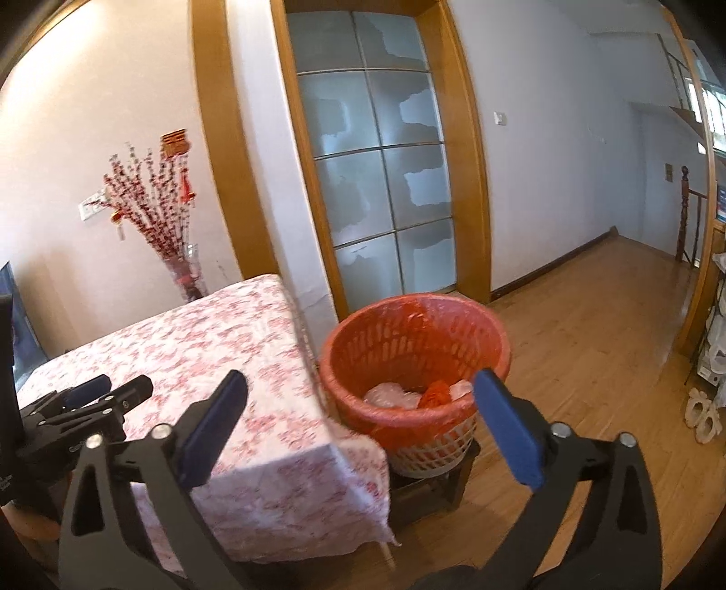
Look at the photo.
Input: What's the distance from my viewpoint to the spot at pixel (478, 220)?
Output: 1.56 metres
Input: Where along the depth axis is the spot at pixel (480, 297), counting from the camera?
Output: 1.81 metres
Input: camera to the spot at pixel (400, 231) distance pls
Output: 1.70 metres
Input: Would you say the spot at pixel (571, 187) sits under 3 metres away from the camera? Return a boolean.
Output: true
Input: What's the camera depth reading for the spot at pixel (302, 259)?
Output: 1.23 metres
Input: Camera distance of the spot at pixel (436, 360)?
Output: 0.55 metres
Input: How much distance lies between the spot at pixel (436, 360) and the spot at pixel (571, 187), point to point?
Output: 2.41 metres
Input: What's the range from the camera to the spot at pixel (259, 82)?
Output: 0.85 metres
